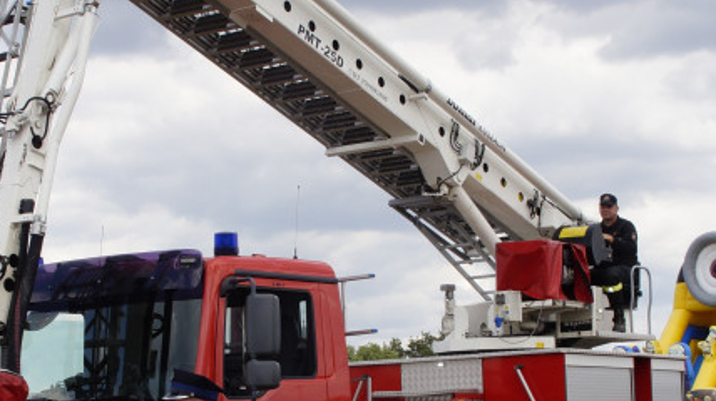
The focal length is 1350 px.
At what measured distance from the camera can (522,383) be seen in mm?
10867

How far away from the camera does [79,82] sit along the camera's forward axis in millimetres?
9229

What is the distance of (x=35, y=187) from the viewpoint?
8.81m

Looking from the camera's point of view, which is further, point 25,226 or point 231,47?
point 231,47

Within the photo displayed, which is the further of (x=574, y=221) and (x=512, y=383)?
(x=574, y=221)

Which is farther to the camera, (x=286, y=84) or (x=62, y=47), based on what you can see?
(x=286, y=84)

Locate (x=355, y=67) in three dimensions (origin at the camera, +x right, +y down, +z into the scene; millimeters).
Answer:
(-27, -1195, 12293)

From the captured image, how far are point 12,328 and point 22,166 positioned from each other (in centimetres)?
109

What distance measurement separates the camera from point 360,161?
44.1 ft

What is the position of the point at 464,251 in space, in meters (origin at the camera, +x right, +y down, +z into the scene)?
(1.09, 0.53, 13.97)

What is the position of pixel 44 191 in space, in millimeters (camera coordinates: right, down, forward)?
(-2060, -60, 8811)

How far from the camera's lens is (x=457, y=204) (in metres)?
13.4

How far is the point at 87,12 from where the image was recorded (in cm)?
937

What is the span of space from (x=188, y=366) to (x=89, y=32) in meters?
2.59

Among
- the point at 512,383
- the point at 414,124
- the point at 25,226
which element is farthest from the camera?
the point at 414,124

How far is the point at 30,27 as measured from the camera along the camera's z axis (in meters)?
9.27

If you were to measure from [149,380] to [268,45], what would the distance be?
4.37 metres

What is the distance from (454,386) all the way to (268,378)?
3246 mm

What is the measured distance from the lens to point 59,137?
8995 millimetres

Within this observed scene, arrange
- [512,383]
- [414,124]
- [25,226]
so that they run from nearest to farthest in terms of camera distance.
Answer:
[25,226]
[512,383]
[414,124]

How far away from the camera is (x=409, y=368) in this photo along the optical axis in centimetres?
1103

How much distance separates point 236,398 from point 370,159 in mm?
5505

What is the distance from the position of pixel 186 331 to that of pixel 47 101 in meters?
1.92
